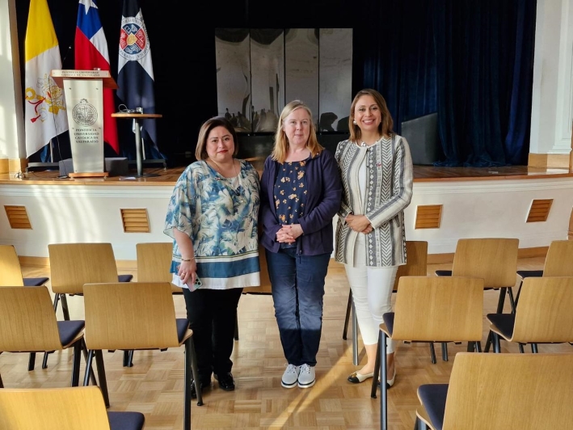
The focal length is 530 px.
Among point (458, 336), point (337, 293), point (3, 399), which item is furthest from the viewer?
point (337, 293)

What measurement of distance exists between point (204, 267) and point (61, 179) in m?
3.59

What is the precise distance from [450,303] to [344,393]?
2.74 feet

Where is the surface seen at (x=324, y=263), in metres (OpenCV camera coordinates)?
(0.19, 0.23, 2.57)

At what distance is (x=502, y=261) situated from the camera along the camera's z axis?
9.51ft

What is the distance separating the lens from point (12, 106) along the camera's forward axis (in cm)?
617

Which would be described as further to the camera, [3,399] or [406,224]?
[406,224]

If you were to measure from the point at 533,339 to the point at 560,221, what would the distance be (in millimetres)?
3784

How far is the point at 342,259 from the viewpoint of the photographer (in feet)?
8.82

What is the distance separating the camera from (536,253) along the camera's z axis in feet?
17.8

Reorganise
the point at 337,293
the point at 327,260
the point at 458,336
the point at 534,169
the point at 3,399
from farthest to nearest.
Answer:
the point at 534,169 > the point at 337,293 > the point at 327,260 > the point at 458,336 > the point at 3,399

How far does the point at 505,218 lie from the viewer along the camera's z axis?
17.4ft

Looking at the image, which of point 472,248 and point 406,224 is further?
point 406,224

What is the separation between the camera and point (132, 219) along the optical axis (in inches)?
203

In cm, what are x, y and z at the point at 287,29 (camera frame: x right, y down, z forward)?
(1, -311, 884)

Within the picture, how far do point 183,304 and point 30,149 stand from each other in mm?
3455

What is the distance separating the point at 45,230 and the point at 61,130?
6.90ft

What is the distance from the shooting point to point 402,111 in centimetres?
901

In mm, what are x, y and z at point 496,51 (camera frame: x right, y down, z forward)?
(3091, -2407, 7750)

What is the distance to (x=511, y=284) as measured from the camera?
294cm

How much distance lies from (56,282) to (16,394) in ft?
5.75

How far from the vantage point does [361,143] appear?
2605 mm
